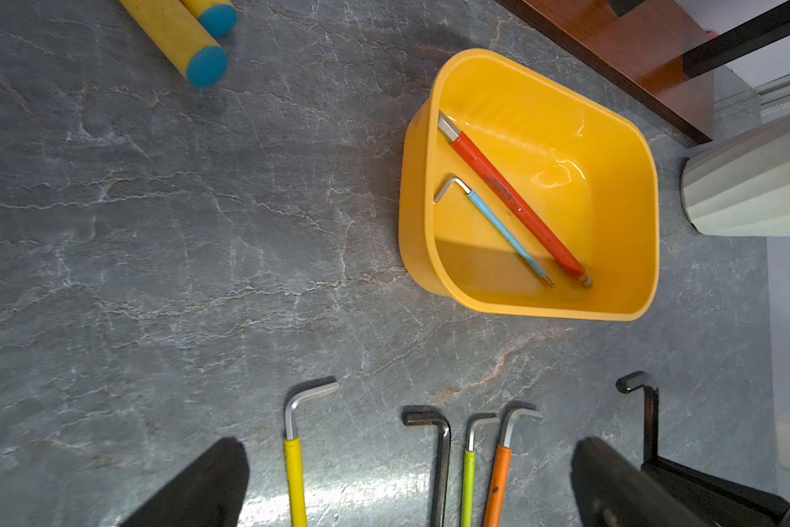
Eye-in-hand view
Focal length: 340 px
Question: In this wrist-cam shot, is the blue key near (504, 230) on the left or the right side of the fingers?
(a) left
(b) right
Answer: (b)

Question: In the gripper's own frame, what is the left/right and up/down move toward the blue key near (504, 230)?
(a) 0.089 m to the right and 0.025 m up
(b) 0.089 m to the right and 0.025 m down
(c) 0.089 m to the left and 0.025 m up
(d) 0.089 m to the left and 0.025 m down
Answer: (b)

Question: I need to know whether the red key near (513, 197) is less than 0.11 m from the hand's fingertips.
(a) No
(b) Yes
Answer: (a)

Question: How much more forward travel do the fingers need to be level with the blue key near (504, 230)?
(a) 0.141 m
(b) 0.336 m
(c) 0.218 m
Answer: (c)

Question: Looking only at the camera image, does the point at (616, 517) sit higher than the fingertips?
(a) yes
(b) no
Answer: (b)

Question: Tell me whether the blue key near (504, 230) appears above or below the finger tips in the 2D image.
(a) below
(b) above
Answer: (b)

